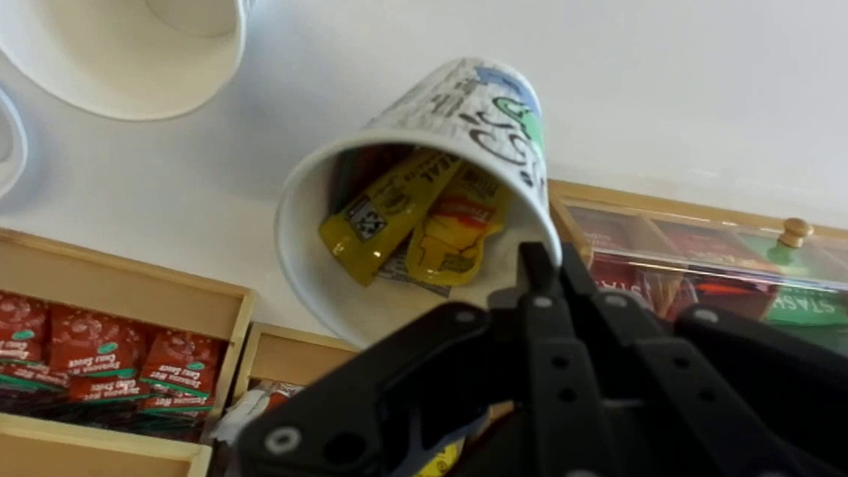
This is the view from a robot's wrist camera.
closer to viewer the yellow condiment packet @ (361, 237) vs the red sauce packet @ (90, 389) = the yellow condiment packet
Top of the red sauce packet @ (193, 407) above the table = 8.5 centimetres
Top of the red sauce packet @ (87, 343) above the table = 8.0 centimetres
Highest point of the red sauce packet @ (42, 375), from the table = 8.1 centimetres
